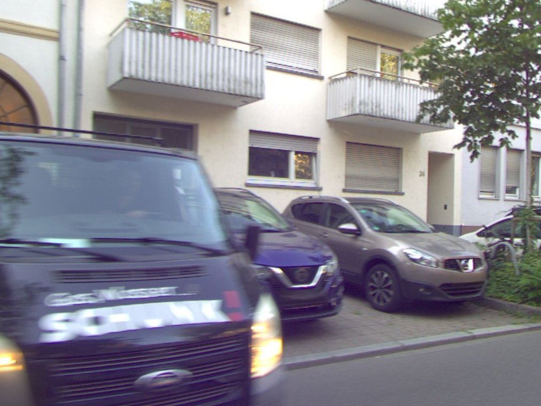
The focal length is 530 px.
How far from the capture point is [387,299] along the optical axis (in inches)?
303

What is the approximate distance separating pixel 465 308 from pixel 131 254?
6352mm

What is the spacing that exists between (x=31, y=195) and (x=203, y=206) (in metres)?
1.36

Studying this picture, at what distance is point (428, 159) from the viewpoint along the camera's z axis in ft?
56.8

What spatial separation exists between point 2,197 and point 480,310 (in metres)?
6.78

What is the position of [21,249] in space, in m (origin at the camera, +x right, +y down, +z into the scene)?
(-1.29, 0.23, 2.72)

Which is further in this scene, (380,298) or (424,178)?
(424,178)

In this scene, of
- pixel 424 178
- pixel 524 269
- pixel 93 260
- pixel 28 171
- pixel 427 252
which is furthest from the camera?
pixel 424 178

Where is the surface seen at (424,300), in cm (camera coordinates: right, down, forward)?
(248, 150, 847)

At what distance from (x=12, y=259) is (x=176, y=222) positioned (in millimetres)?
1105

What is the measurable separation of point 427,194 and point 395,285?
10520 millimetres

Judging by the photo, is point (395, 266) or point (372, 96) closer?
point (395, 266)

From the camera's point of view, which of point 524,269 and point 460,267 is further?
point 524,269

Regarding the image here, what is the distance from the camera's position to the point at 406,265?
24.4ft

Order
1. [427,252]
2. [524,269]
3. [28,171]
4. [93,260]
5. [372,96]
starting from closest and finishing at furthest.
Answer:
[93,260] < [28,171] < [427,252] < [524,269] < [372,96]

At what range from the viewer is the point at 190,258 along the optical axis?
3031mm

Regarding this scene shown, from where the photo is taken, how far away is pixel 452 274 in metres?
7.39

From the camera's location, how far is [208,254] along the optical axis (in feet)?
10.1

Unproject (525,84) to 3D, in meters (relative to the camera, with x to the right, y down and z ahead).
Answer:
(4.24, -1.90, 8.78)

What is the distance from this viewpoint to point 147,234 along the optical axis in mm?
3045

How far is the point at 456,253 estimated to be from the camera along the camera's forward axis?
7481mm

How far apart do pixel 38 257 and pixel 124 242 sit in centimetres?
45

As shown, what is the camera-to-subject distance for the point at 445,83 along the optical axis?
8969mm
